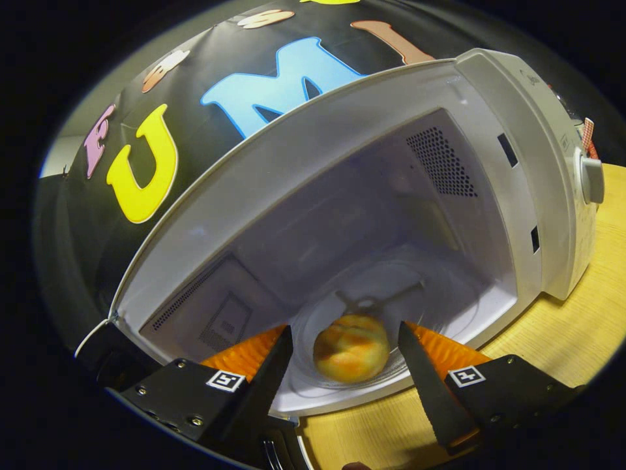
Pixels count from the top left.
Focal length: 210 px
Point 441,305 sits 6.4 in from the camera.
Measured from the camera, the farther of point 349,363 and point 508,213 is point 349,363.
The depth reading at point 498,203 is 3.4 in.
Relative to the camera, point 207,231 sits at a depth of 3.6 in.
